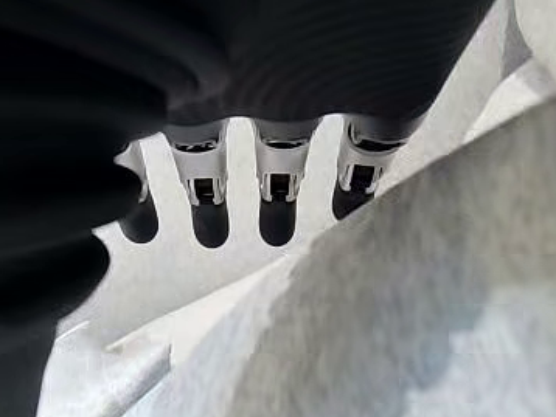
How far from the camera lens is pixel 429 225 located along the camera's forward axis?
108 mm

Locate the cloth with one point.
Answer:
(522, 290)

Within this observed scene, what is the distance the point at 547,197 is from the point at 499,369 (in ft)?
0.109

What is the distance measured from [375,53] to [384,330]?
0.060 m

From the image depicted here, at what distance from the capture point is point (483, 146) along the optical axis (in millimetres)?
107

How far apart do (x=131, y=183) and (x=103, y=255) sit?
0.038ft

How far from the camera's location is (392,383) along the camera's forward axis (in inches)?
4.06

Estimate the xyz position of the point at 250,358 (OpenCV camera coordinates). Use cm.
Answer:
(-0.8, 4.2, 13.2)

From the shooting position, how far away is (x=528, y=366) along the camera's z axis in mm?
88

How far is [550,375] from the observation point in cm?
8.5

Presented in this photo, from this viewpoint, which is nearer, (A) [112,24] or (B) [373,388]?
(A) [112,24]

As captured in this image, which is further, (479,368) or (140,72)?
(479,368)

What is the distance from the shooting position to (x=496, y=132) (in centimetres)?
10.7

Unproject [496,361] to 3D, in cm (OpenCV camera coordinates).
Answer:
(4.1, 2.9, 9.2)

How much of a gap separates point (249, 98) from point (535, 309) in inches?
2.49

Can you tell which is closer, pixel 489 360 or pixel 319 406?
pixel 489 360

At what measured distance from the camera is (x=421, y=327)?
0.336 ft

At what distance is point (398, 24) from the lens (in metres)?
0.069
